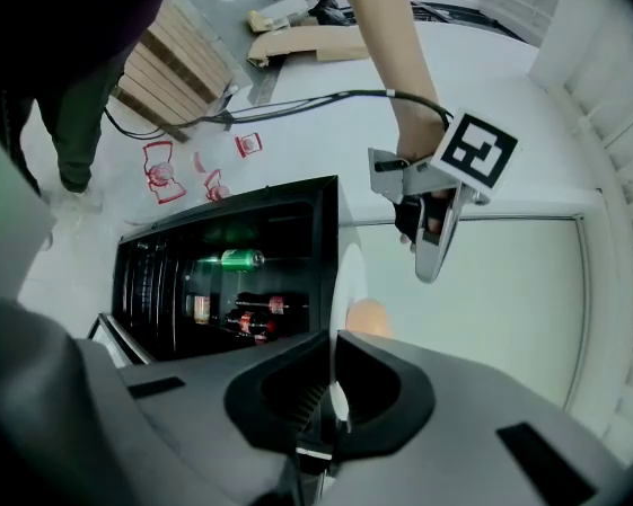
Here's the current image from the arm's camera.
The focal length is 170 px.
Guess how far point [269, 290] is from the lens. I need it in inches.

Around 22.7 in.

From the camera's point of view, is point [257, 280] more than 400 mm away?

Yes.

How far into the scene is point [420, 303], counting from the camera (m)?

Around 0.741 m.

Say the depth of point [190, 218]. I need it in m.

Around 0.310 m.

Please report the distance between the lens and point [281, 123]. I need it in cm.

Around 89.0 cm.

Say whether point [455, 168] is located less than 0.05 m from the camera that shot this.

No.

